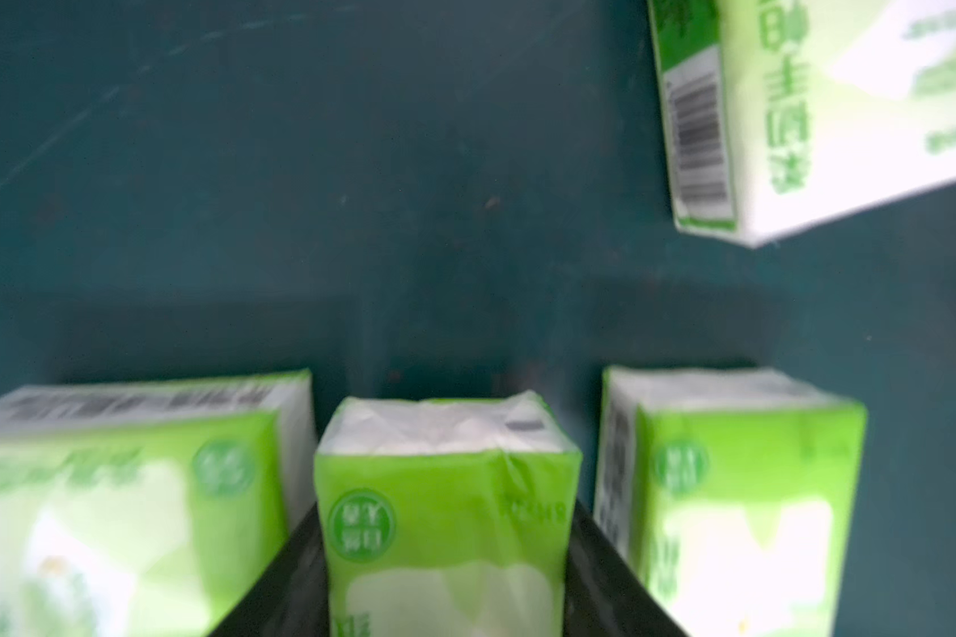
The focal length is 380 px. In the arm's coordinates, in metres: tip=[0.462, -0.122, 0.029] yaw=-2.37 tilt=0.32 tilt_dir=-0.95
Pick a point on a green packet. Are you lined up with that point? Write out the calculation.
Green packet: pixel (441, 445)
Going straight down, the gripper lands at: (449, 503)
Offset right in the image ~ -0.002 m
Offset up in the image ~ 0.026 m
Image right, in the arm's axes = (cos(yaw), sin(yaw)) = (cos(-2.37), sin(-2.37)) = (-0.717, -0.697)
Image up, in the arm's axes = (-sin(yaw), cos(yaw)) = (0.697, -0.717)
Move = offset right * image right + offset up * image up = -0.002 * (-0.717, -0.697) + 0.026 * (0.697, -0.717) = (0.020, -0.017) m
New position = tip + move = (0.462, -0.122) + (0.020, -0.017) = (0.482, -0.139) m
Distance to move = sqrt(0.020**2 + (-0.017)**2) = 0.026 m
Lined up (within 0.02 m)? 0.026 >= 0.02, so no
